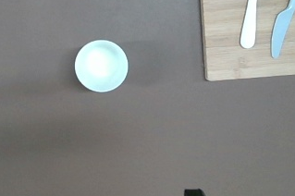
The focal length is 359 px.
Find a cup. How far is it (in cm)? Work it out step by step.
Position in the image: (101, 66)
Opposite edges: (74, 66), (128, 66)
Size in pixels = 128 - 74 = 54 px
Physical size: about 8.0 cm
Depth = focal length * physical size / size in pixels = 359 * 8.0 / 54 = 53.2 cm
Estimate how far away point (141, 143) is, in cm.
61.3
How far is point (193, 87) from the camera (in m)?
0.601
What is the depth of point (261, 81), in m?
0.596
